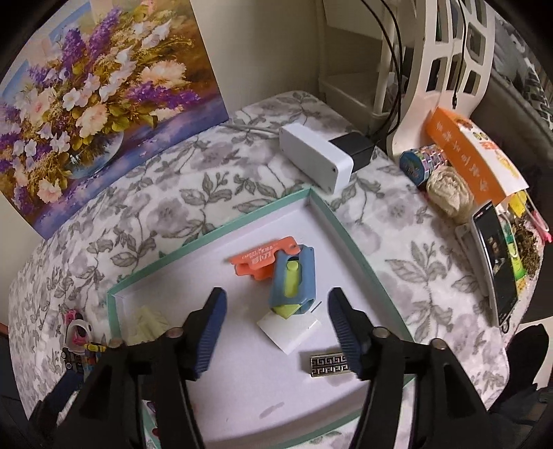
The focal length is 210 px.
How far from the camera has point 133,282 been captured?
8.58 inches

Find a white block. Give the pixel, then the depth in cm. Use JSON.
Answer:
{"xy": [289, 328], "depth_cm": 17.1}

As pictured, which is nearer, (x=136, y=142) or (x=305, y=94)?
(x=136, y=142)

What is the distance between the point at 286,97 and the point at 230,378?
497 millimetres

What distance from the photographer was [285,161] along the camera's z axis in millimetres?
297

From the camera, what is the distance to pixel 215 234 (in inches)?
8.92

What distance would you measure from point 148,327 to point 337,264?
8.48 inches

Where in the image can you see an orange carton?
(474,155)

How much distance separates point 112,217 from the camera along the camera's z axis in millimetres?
298

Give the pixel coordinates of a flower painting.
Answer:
(90, 104)

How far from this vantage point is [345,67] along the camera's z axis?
16.18 inches

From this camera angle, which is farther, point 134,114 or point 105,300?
point 134,114

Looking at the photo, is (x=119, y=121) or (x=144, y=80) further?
(x=119, y=121)

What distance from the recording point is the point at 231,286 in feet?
0.730

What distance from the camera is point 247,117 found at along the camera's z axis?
1.199 feet

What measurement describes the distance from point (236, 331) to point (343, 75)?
2.040 feet

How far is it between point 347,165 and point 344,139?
0.062 m

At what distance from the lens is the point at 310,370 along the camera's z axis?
16.3 cm

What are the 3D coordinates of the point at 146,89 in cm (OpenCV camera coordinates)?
(-22.4, -25.6, 25.1)

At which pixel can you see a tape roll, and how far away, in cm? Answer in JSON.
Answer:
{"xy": [420, 162], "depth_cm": 23.7}

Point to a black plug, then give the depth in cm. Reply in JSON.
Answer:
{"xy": [356, 150], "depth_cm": 24.6}

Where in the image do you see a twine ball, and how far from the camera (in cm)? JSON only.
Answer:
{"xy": [449, 193], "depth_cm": 20.9}

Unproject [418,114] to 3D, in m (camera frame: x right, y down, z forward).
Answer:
(0.236, -0.203, 0.246)
